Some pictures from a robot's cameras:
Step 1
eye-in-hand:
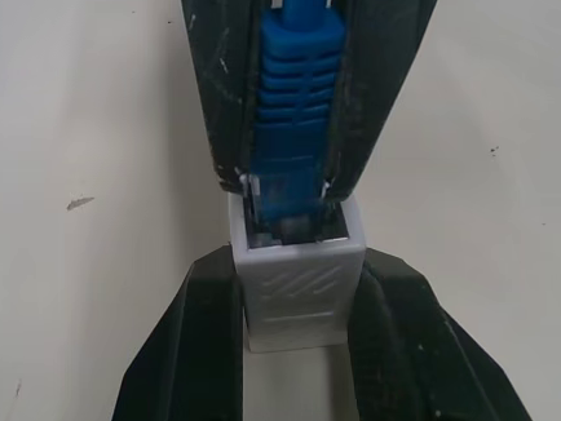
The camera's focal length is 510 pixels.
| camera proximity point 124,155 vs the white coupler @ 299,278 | the white coupler @ 299,278 |
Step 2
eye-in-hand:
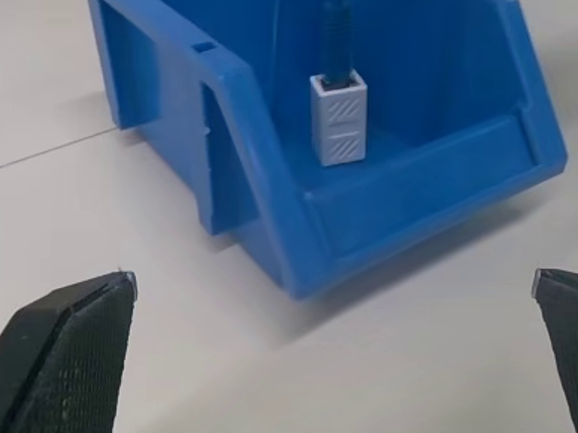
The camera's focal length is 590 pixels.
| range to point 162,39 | 20.5cm |
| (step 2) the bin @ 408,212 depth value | 20.1cm |
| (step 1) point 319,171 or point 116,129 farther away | point 116,129 |
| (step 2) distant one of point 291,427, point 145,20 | point 145,20 |
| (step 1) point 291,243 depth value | 7.6cm |
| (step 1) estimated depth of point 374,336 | 7.4cm |
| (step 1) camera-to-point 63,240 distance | 11.1cm |
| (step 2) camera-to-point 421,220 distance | 20.4cm |
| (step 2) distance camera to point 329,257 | 18.6cm |
